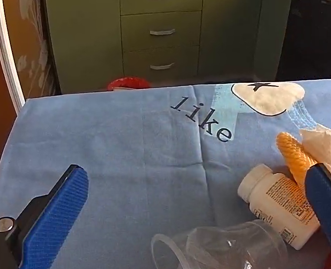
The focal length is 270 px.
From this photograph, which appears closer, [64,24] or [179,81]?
[64,24]

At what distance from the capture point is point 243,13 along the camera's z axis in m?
1.424

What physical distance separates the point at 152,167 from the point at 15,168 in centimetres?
15.9

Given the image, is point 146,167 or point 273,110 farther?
point 273,110

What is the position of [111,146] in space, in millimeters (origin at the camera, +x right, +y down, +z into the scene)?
(-62, 14, 303)

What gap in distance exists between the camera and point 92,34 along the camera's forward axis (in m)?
1.321

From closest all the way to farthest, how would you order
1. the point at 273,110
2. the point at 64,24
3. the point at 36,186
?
the point at 36,186 → the point at 273,110 → the point at 64,24

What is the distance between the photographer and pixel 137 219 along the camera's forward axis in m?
0.241

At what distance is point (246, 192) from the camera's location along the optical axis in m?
0.225

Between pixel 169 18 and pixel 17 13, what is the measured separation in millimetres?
819

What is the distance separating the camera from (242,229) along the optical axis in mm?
182

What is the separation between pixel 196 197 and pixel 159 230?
52 mm

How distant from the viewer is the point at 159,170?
0.285 meters

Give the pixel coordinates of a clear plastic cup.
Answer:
(222, 265)

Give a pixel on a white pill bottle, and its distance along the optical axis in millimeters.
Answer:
(277, 203), 202 millimeters

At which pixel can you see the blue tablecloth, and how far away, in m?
[125,137], 0.312 m

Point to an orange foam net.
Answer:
(296, 157)

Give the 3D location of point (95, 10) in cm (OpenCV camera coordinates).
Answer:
(-37.3, -62.4, 124.2)

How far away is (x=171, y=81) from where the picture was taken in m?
1.618

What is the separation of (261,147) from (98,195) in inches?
7.73

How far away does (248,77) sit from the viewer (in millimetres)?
1750
